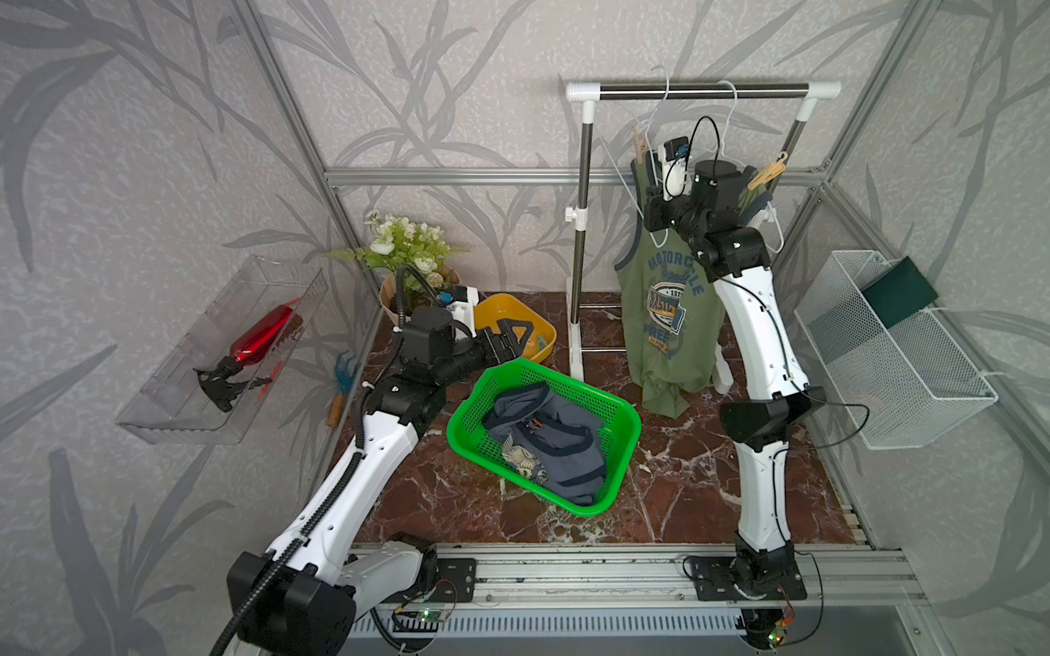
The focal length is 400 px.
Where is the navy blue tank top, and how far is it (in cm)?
(557, 443), 81.4 cm
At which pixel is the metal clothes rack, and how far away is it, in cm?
(807, 93), 64.4 cm
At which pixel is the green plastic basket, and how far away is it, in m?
(619, 420), 0.885 m
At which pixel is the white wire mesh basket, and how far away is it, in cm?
(929, 391), 59.1 cm
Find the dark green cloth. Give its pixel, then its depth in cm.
(894, 299), 70.9 cm
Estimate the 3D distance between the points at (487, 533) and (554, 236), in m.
0.750
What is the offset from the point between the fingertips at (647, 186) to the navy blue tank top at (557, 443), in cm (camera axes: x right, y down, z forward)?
-17.0, 50.3, 4.7
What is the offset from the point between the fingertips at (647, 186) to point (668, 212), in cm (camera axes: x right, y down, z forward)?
1.3, 7.7, -9.7
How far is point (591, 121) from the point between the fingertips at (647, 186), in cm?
16.5
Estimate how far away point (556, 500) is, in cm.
75.6
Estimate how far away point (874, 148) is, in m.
0.846
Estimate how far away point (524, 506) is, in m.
0.842
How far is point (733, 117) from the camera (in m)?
0.884
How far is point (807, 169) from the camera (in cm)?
95.9
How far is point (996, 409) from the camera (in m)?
0.586
